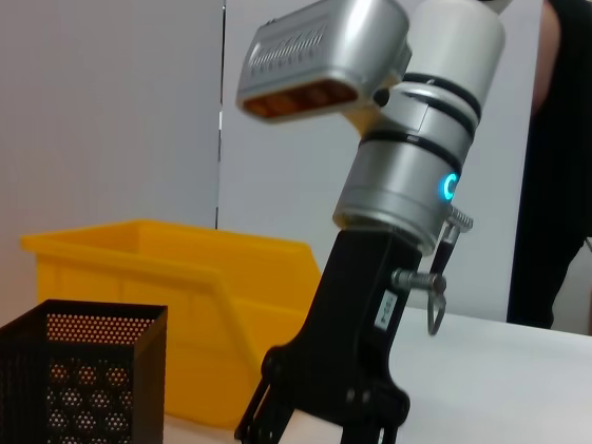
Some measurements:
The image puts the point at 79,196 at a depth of twenty-six inches.
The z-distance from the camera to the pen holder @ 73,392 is thirteen inches.
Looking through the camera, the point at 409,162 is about thirteen inches away.
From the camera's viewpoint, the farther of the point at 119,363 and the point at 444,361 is the point at 444,361.
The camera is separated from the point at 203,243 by twenty-four inches.
